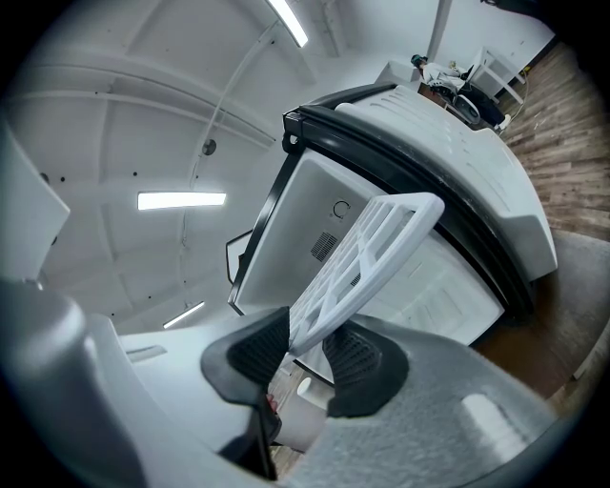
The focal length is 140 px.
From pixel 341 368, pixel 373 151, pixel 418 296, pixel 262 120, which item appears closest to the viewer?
pixel 341 368

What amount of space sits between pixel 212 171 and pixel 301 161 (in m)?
2.720

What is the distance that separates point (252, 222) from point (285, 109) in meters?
2.573

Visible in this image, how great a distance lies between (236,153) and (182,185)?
1090mm

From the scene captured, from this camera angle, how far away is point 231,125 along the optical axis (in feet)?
5.610

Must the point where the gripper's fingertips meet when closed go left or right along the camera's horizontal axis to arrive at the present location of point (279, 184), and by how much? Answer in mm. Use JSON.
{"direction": "left", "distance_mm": 31}

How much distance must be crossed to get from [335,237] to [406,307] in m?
0.304

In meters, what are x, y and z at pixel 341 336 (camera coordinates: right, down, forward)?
(0.022, 0.061, 0.078)

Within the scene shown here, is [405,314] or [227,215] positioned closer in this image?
[405,314]

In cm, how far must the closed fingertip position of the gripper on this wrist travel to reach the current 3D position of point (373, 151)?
15.3

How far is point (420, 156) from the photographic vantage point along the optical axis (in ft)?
0.334

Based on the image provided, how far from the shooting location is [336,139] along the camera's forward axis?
0.128 m

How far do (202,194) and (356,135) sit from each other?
201.1 centimetres

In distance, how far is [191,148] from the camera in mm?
1546

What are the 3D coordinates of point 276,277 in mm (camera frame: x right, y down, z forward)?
(-86, 118, 422)

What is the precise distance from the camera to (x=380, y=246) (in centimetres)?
9.4

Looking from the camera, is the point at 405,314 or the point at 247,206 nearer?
the point at 405,314

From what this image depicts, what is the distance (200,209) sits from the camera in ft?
7.613

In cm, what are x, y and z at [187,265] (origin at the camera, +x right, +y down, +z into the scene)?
(-274.3, 61.8, 277.0)

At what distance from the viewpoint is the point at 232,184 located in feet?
8.541

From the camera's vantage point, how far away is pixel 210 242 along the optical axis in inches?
118.27

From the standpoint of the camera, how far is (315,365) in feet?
0.913

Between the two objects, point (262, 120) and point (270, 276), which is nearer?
point (270, 276)

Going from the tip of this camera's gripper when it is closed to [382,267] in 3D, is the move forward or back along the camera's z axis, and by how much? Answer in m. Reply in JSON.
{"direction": "back", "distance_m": 0.040}

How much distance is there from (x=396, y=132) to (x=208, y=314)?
524.0 cm

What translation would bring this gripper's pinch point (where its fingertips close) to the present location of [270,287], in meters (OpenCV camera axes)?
(-0.095, 0.088, 0.293)

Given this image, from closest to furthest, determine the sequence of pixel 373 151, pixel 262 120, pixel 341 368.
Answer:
1. pixel 341 368
2. pixel 373 151
3. pixel 262 120
